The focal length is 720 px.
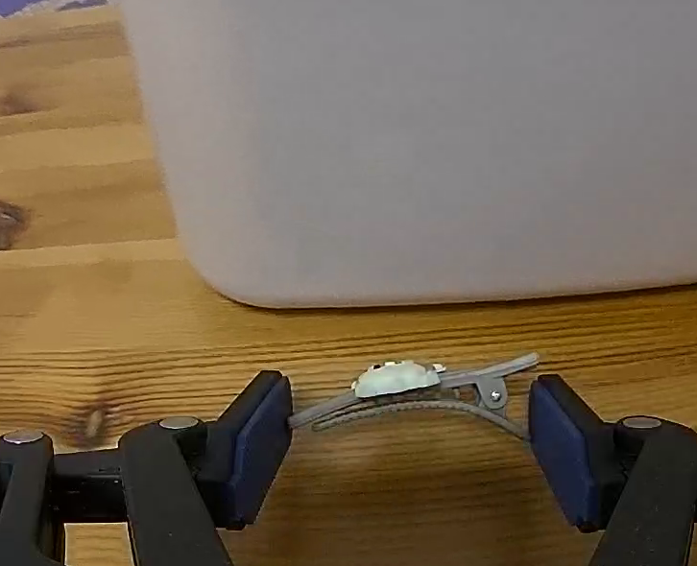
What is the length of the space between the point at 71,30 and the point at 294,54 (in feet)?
0.963

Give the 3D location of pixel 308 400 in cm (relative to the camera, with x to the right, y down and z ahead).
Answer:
(-1.1, 3.2, 19.1)

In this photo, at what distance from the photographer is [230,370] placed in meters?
0.200

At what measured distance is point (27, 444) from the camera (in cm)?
9.6

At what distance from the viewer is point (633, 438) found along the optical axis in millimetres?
102

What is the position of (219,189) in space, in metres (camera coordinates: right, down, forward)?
(-0.030, -0.022, 0.165)

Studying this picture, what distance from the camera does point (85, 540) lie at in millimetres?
156

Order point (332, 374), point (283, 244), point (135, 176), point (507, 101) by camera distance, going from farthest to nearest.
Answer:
1. point (135, 176)
2. point (332, 374)
3. point (283, 244)
4. point (507, 101)

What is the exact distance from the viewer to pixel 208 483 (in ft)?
0.335

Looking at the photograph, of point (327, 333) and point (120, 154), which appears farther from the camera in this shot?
point (120, 154)

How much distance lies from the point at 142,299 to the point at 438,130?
0.116 m

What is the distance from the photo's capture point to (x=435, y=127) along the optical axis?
0.485ft

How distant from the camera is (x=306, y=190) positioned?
0.530 feet

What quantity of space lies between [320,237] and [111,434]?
78mm

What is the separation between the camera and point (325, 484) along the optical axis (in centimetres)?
17.3

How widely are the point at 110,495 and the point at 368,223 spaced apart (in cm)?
9.3

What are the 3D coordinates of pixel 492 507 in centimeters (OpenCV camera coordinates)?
(3.4, 5.5, 16.6)

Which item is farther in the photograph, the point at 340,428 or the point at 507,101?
the point at 340,428

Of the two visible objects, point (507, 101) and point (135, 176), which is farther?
point (135, 176)

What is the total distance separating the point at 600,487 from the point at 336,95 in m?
0.091

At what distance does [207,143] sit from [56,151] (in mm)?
158

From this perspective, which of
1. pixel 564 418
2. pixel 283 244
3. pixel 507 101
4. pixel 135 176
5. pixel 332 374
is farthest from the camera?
pixel 135 176

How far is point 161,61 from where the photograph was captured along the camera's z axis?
0.470 ft
